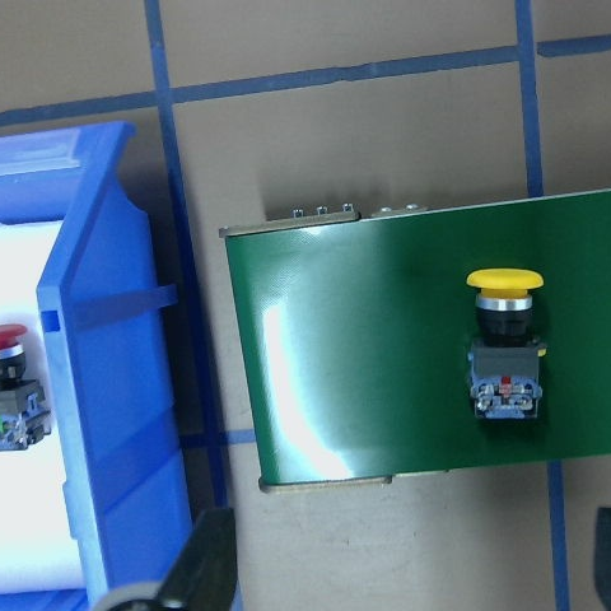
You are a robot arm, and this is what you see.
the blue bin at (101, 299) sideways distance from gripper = 159 mm to the left
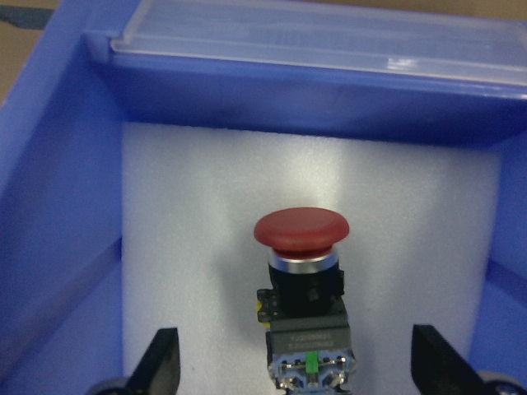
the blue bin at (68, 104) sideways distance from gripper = 72 mm to the left
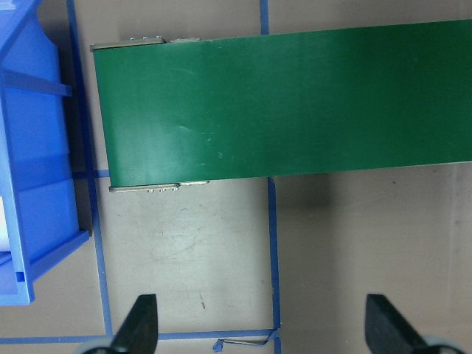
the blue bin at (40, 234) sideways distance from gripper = 230 mm to the left
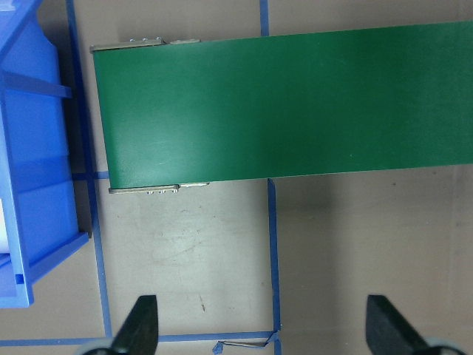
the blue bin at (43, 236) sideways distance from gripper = 231 mm to the left
